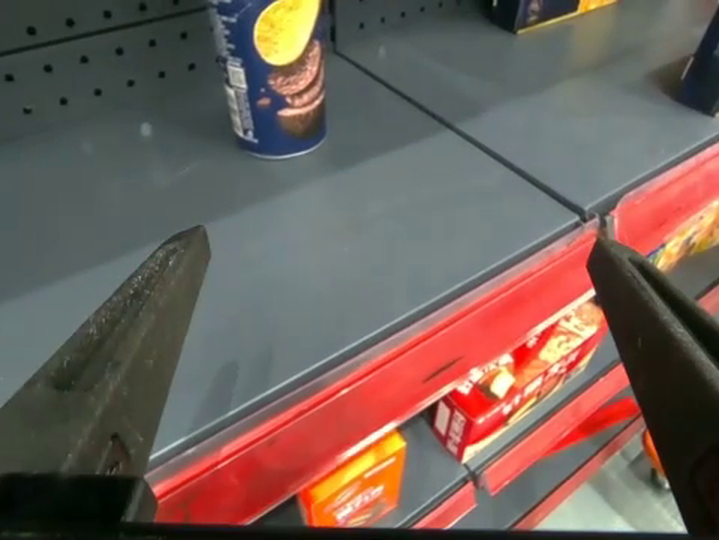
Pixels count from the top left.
Prompt: Work out how far point (6,479) is from point (622,87). In mm, please.
Response: 426mm

Prompt: Estimate the distance from the camera to point (6,479). In mm, please.
Response: 64mm

Prompt: What's the depth of point (104,236) in this frame, in mm?
Response: 258mm

Prompt: How far is point (622,87) from me, looking through this camera, in mm?
Response: 371mm

Prompt: Nearer to camera: point (442,227), or point (322,501)?
Response: point (442,227)

Prompt: How far are point (104,236) and point (580,38) from each other, in mm?
Response: 417mm

Prompt: point (580,38) further than 300mm from cam
Response: yes

